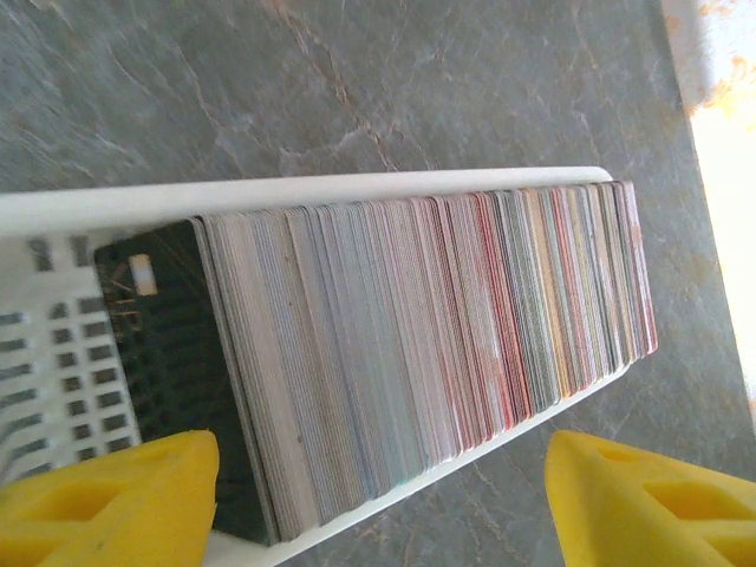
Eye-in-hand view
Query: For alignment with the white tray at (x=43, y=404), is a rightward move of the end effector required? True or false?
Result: False
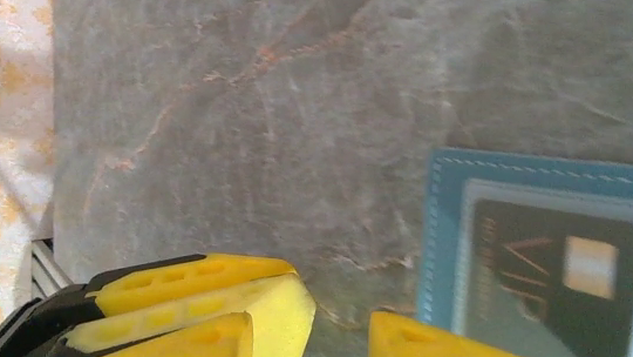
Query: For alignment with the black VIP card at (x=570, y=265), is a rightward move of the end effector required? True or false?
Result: True
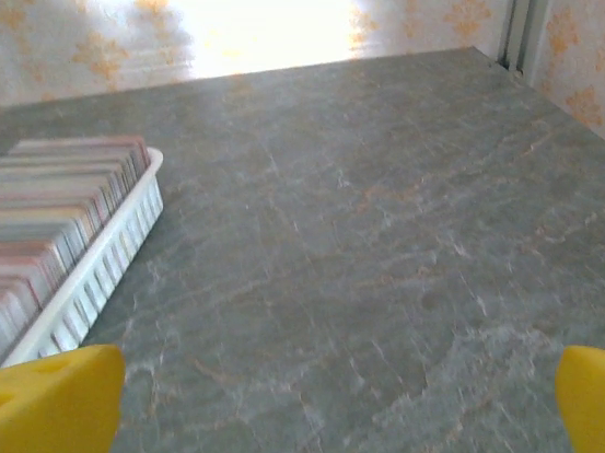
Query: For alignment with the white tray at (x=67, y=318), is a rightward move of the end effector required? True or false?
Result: False
